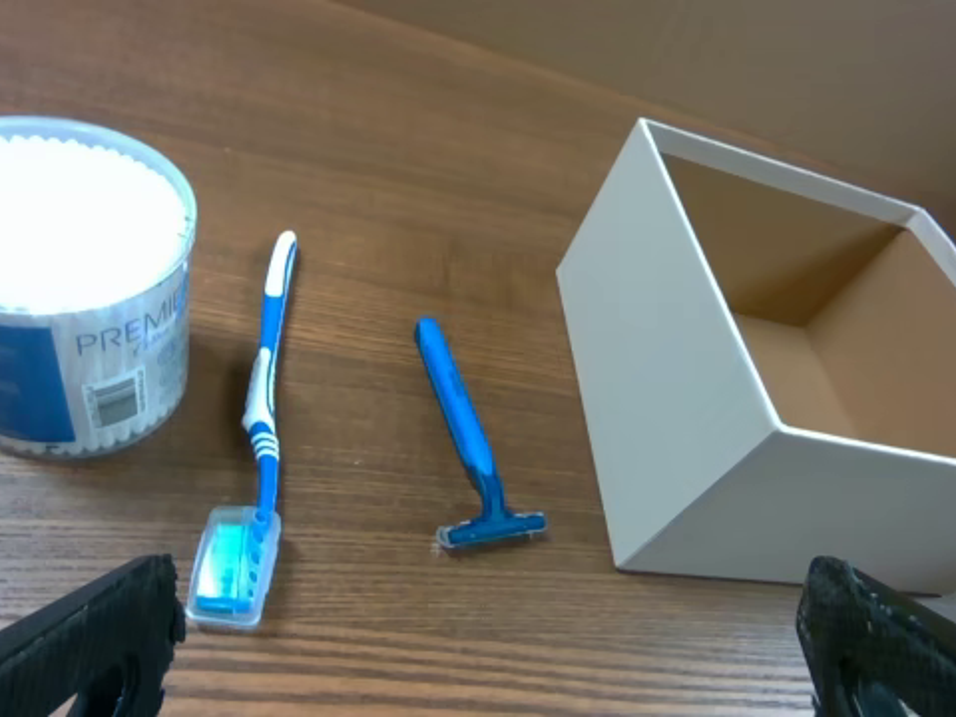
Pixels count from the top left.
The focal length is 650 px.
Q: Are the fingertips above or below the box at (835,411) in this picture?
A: below
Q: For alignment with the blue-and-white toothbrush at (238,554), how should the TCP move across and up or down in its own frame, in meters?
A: left 0.082 meters and down 0.076 meters
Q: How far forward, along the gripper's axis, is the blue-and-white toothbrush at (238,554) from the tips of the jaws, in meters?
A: approximately 0.089 meters
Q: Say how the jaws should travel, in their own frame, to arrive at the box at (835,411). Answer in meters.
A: right 0.206 meters, down 0.126 meters and forward 0.264 meters
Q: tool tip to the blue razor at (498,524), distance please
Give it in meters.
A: approximately 0.159 meters
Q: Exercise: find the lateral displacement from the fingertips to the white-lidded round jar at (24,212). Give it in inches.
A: left 5.3 inches
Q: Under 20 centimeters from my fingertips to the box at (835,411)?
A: no
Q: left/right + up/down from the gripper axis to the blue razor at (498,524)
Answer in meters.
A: right 0.003 meters and down 0.095 meters
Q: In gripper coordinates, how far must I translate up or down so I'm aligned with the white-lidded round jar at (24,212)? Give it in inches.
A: up 1.2 inches
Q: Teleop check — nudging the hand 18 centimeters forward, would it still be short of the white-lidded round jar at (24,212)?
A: no
